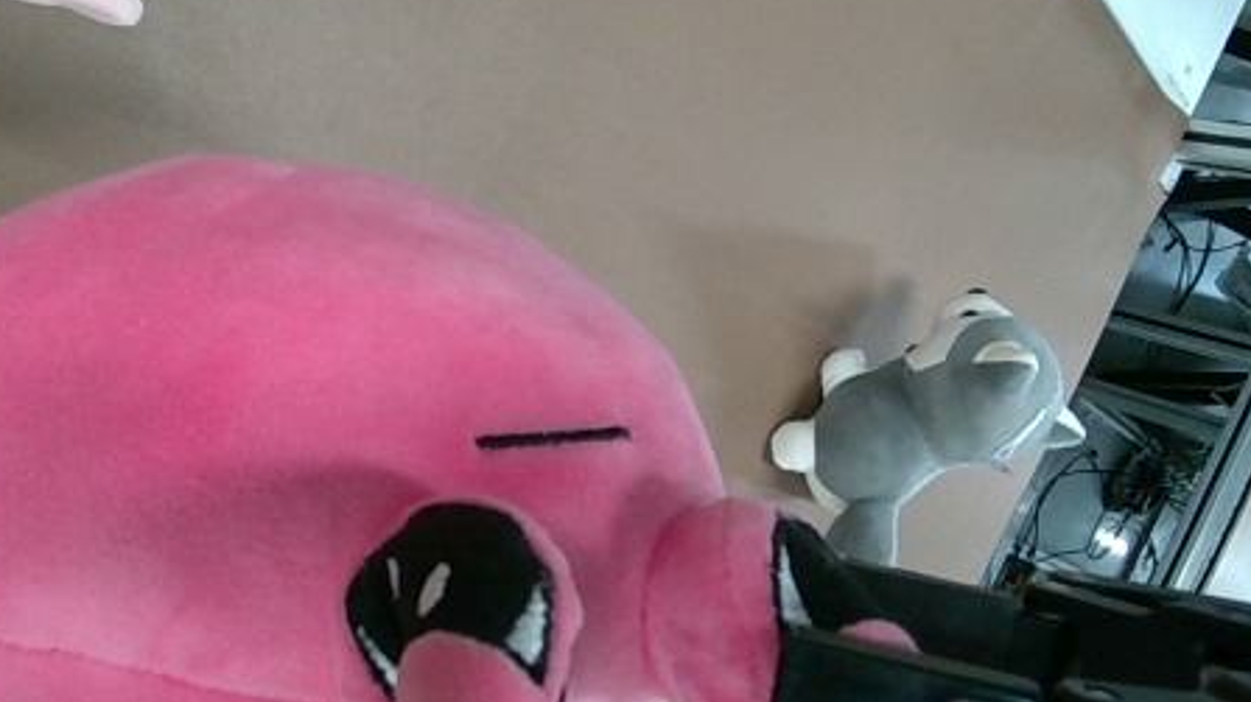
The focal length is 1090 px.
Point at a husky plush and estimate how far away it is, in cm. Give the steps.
Location: (975, 395)
Edge pixels: (812, 492), (1043, 339)
Apparent size = sqrt((1043 - 812)**2 + (492 - 339)**2) = 277 px
Actual size ~ 19.4 cm
Distance = focal length * actual size / apparent size = 1090 * 19.4 / 277 = 76.3 cm
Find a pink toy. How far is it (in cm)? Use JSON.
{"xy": [236, 465], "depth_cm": 18.5}
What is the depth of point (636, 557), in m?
0.202
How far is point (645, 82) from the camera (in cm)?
64.7
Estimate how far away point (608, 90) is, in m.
0.633
